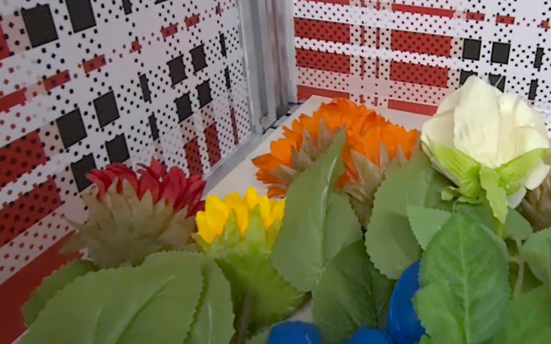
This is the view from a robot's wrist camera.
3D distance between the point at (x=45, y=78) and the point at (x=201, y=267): 17.2 cm
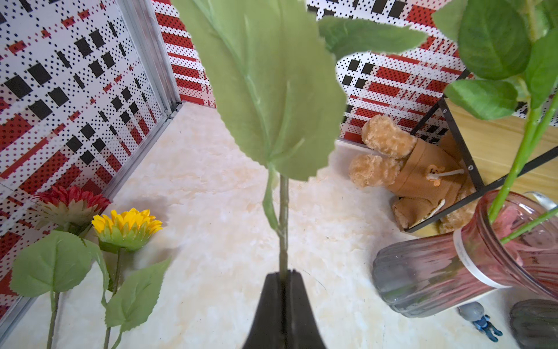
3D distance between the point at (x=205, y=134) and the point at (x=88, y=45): 23.0 cm
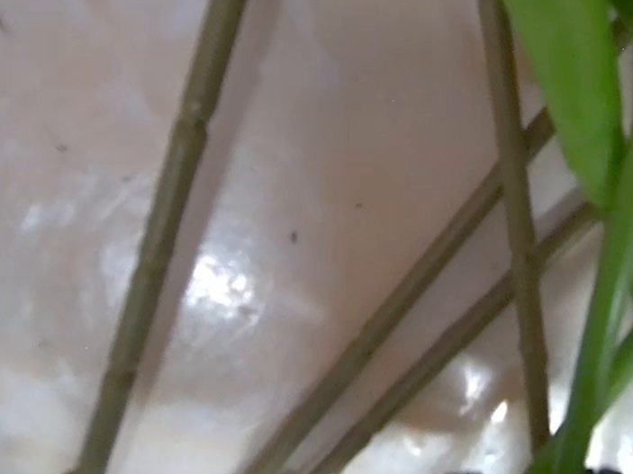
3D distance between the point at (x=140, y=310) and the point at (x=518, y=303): 5.8 cm
